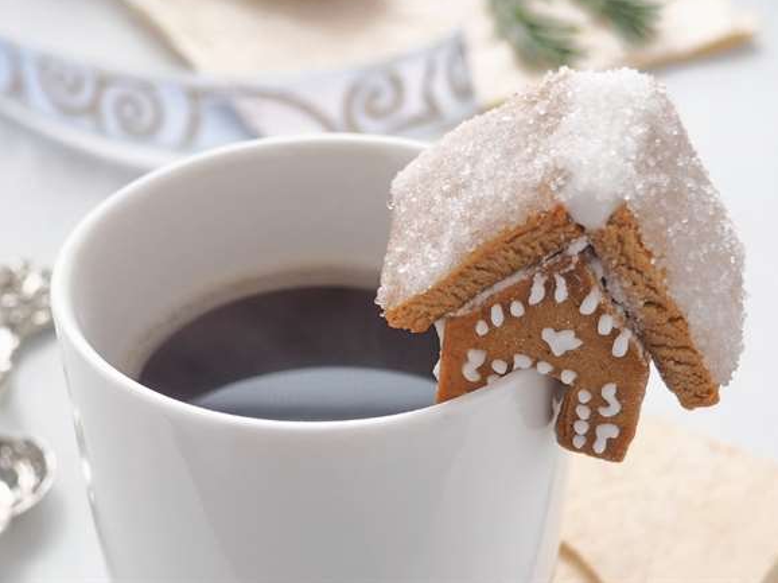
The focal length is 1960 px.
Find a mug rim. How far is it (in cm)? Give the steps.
Pixel: (201, 412)
Edge pixels: (63, 247), (520, 384)
Span in pixels = √((520 - 63)² + (384 - 247)²) = 477 px
True span ≈ 7.9 cm
Depth = focal length × true span / span in pixels = 1960 × 7.9 / 477 = 32.5 cm
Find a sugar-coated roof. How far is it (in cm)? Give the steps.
Pixel: (583, 177)
Edge pixels: (408, 166), (731, 225)
Span in pixels = √((731 - 408)² + (225 - 166)²) = 328 px
True span ≈ 4.9 cm
Depth = focal length × true span / span in pixels = 1960 × 4.9 / 328 = 29.3 cm
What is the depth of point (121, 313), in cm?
36.2
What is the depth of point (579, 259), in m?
0.286
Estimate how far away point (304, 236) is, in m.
0.383
